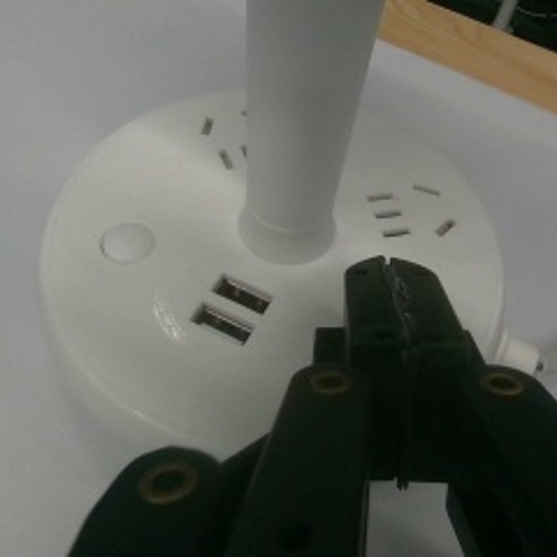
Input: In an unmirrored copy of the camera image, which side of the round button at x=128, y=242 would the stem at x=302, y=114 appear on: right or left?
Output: Right.
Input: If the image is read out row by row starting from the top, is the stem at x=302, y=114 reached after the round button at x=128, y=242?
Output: No.
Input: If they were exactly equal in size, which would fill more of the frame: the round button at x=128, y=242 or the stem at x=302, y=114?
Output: The stem.
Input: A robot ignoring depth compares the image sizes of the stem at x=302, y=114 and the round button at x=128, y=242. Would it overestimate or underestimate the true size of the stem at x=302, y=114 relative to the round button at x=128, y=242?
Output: Overestimate.
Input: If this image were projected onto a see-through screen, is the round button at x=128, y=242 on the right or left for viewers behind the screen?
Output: Right.
